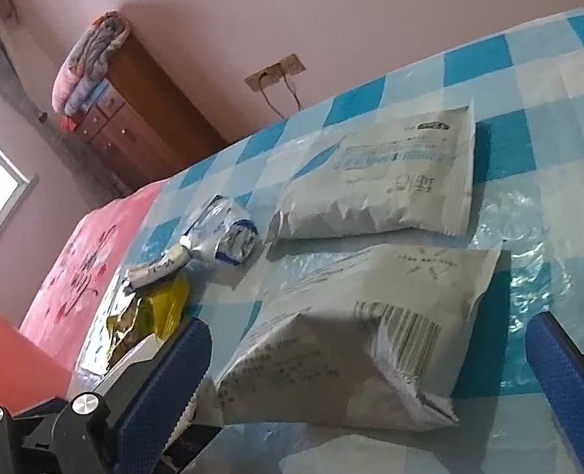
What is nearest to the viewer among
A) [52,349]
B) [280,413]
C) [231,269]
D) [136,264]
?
[280,413]

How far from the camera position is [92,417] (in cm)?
7.1

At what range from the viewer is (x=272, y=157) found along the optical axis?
360 millimetres

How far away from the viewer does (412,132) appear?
0.216m

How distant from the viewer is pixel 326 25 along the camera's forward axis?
1350mm

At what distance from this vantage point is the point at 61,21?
1.970 m

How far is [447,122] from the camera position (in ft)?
0.679

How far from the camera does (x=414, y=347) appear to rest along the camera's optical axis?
4.51 inches

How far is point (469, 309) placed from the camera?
12.9cm

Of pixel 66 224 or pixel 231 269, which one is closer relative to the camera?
pixel 231 269

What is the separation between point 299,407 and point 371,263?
0.070 m

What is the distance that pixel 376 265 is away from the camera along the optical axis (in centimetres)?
15.3

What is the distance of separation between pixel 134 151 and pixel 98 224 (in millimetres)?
1066

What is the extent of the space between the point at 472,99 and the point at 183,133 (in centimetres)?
205.2

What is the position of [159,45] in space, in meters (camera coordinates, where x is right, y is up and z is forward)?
(-0.754, 0.983, 1.825)

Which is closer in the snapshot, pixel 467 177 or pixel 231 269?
pixel 467 177

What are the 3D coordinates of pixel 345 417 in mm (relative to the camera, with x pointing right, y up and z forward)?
(19, -74, 148)

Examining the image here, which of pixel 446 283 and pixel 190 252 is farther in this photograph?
pixel 190 252

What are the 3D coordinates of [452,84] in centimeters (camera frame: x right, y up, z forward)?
(11.6, 11.3, 25.6)

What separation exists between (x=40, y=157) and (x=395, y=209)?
9.940 feet

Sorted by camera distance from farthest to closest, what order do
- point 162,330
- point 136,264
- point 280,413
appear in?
1. point 136,264
2. point 162,330
3. point 280,413

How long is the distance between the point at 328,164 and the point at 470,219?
0.325 feet

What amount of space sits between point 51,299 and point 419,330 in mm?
1485
